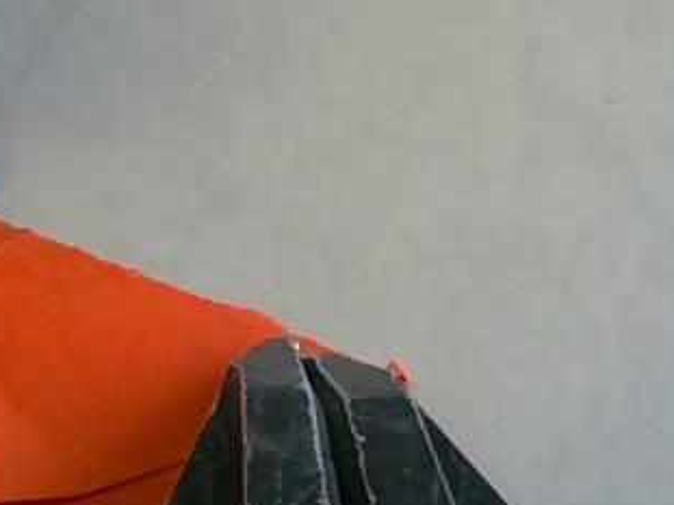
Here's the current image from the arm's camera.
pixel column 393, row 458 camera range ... 2.8in
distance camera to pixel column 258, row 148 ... 5.1in
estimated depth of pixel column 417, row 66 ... 5.7in
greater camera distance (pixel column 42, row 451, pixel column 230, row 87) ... pixel column 230, row 87
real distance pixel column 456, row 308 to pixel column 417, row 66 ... 1.9in
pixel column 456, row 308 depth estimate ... 4.7in
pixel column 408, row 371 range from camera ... 4.4in
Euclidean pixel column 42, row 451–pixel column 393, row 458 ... 1.8in
